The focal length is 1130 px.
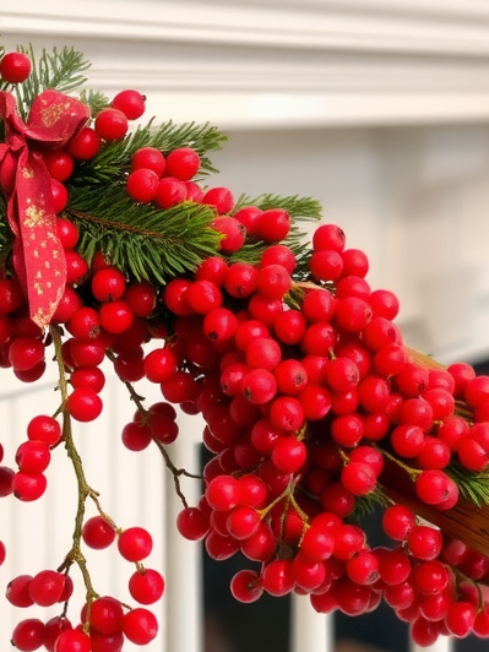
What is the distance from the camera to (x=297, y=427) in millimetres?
450

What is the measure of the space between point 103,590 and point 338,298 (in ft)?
1.60

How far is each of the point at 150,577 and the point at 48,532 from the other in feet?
1.28

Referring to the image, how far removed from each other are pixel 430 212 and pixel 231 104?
19.9 inches

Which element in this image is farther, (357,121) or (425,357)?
(357,121)

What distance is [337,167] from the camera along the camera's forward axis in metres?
1.19

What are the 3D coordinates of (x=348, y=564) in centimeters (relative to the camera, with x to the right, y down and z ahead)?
(4, 10, 48)

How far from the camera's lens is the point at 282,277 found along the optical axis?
47cm

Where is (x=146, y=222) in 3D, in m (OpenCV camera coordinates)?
(-0.04, -0.05, 0.50)

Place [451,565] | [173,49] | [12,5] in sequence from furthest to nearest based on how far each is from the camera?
[173,49]
[12,5]
[451,565]

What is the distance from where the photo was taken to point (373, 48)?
923 millimetres

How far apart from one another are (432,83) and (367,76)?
0.11 meters

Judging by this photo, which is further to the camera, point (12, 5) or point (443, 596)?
point (12, 5)

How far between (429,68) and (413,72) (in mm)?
27

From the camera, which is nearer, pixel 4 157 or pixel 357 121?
pixel 4 157

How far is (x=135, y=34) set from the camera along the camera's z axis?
0.72 m

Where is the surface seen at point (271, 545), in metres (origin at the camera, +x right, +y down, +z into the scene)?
(0.01, 0.09, 0.48)

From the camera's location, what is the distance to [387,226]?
1259 millimetres

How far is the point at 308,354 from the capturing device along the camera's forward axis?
0.47 m

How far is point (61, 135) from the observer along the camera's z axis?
491 mm

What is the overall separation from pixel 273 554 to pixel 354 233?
2.54 ft

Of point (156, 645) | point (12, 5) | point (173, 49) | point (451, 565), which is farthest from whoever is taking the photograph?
point (156, 645)

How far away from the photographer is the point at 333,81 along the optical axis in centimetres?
93
